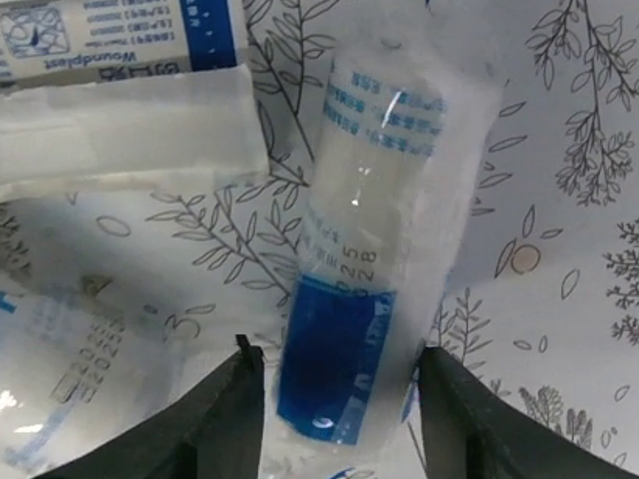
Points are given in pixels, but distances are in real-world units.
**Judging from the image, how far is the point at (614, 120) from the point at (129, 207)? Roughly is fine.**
approximately 0.11 meters

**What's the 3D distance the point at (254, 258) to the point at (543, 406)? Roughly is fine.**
approximately 0.09 meters

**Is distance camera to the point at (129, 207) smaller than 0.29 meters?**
yep

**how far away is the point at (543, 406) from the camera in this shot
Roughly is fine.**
approximately 0.18 meters

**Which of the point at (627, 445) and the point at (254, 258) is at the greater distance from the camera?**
the point at (627, 445)

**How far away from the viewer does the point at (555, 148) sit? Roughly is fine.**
approximately 0.15 meters

